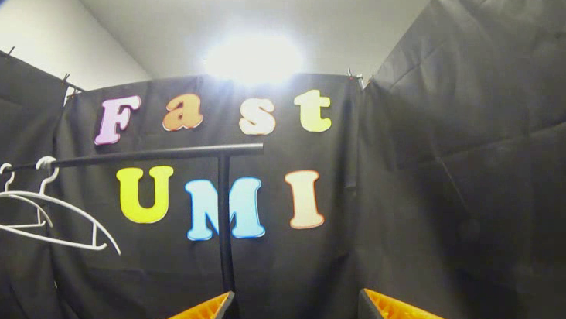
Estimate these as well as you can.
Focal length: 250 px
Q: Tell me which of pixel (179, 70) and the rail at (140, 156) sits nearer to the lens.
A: the rail at (140, 156)
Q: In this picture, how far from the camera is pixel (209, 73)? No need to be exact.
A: 55 in
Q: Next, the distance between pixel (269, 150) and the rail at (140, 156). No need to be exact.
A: 36 in
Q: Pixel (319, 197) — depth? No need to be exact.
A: 46 in
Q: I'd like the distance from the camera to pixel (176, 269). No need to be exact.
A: 38 in
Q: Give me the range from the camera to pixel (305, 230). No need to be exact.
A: 44 in
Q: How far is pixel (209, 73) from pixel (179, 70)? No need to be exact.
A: 87 in
